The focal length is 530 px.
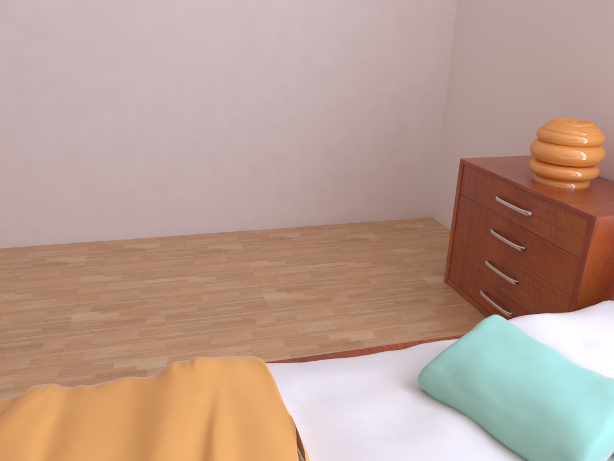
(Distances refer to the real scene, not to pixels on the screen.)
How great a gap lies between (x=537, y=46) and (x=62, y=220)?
256 cm

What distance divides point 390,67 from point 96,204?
1830mm

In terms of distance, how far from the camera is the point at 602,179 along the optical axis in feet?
6.98

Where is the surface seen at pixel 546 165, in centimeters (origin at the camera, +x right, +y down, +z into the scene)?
(90, -24, 200)

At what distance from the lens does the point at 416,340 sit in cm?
213

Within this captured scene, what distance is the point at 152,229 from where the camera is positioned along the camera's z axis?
304cm

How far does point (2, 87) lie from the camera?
2.59 meters

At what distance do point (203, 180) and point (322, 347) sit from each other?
138cm

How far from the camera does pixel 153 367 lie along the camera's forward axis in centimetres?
191

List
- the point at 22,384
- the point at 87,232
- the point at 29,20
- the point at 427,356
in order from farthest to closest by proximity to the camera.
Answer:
the point at 87,232
the point at 29,20
the point at 22,384
the point at 427,356

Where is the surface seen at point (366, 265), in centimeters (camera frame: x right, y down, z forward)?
(31, 18, 278)

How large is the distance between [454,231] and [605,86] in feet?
2.81

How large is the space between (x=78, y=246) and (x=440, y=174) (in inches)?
86.6

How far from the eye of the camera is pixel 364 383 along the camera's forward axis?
1.35m

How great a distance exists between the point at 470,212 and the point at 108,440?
1.77m

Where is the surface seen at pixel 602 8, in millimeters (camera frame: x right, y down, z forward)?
(1169, -875, 2101)

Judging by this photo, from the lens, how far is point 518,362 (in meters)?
1.25

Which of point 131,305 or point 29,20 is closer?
point 131,305

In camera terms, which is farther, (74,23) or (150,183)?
(150,183)

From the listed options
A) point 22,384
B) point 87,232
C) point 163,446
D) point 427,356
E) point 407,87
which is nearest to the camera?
point 163,446

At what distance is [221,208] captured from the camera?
3113 millimetres

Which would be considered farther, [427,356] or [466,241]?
[466,241]

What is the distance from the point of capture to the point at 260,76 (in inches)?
115
